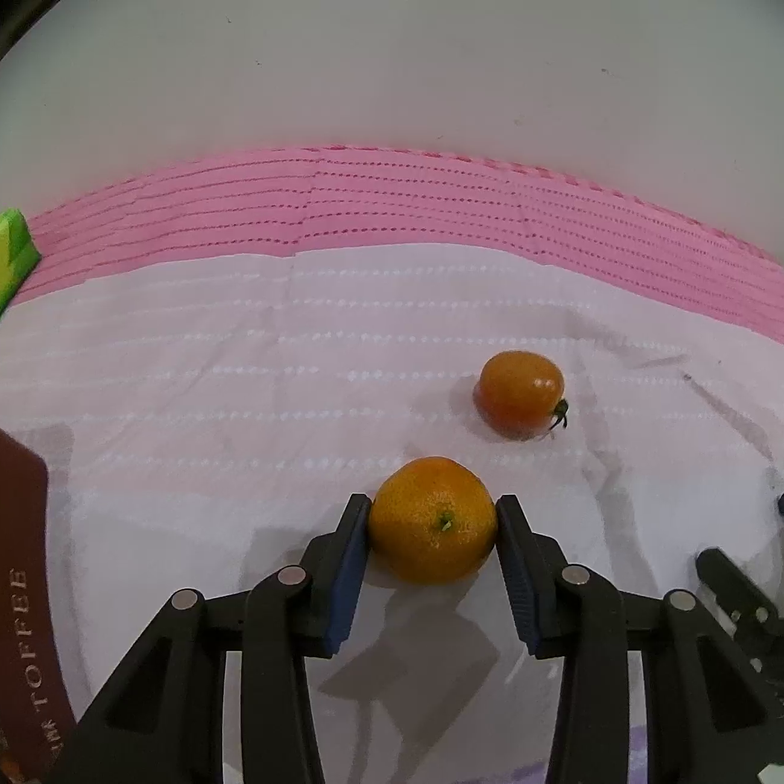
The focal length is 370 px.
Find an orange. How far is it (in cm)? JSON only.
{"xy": [431, 515], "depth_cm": 9.4}
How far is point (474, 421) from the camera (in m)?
0.15
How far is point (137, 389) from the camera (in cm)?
12.8
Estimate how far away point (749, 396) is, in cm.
19.3
